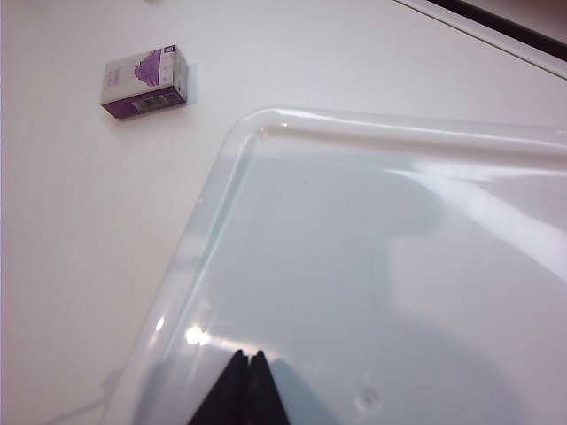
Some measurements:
> Which is closer to the camera if you compare pixel x=214, y=286 and the purple-and-white box seen at x=143, y=81? Tell me briefly.
Pixel x=214, y=286 is the nearer one.
> Between pixel x=412, y=29 and pixel x=400, y=194, which is nearer the lens? Tell me briefly.
It's pixel x=400, y=194.
> I'm wondering how far the purple-and-white box seen at x=143, y=81 is from pixel x=400, y=194. Report lengths in cm. A rough figure will do. Tell me briefly.
Best guess: 25cm.
> Depth of pixel x=539, y=177 from the viewer? Report lengths in cm. A rough figure will do. Tell me briefly.
Close to 27cm.
> Pixel x=381, y=166 — depth? Report lengths in cm. A rough figure will do. Tell me briefly.
30cm, roughly.
